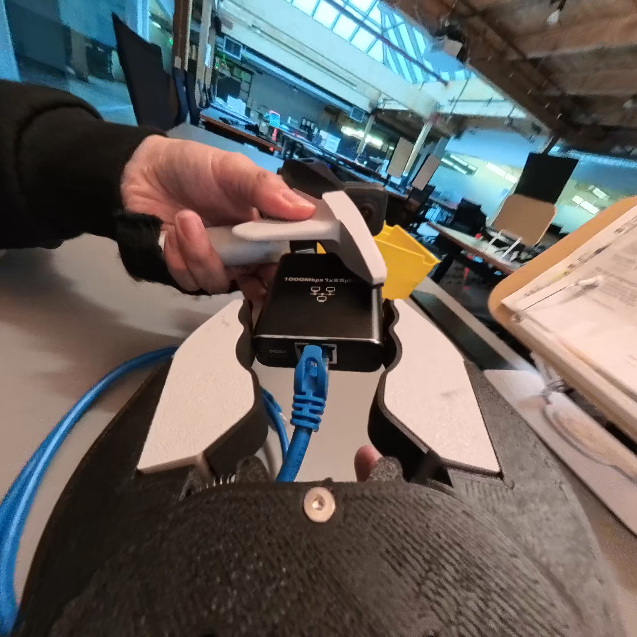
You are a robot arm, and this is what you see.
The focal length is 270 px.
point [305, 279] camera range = 116 millimeters
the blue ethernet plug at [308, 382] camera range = 95 millimeters
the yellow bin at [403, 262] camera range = 451 millimeters
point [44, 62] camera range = 3602 millimeters
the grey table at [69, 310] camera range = 231 millimeters
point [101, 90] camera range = 4232 millimeters
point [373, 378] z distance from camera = 307 millimeters
